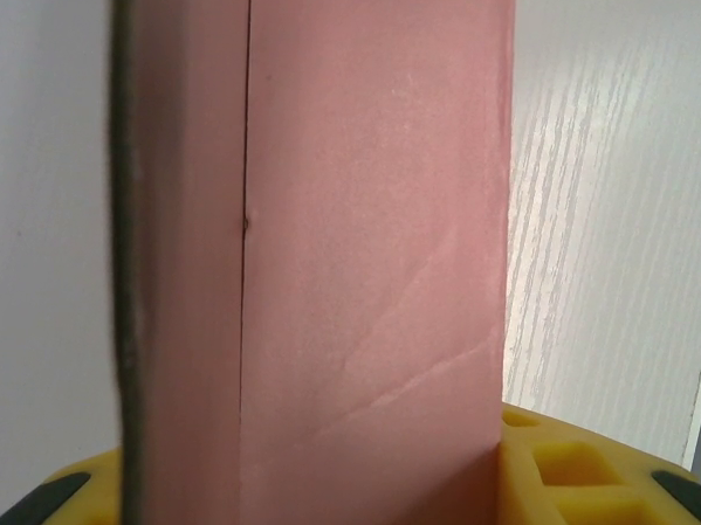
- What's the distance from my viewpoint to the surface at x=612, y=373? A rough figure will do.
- Estimated at 17 cm.
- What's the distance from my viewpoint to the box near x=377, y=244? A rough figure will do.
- Estimated at 6 cm.
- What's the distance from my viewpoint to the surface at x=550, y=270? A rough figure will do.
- Estimated at 17 cm.
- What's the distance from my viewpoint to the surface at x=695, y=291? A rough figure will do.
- Estimated at 18 cm.
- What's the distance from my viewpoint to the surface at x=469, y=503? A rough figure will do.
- Estimated at 7 cm.
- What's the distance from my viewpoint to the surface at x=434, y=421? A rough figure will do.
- Estimated at 7 cm.
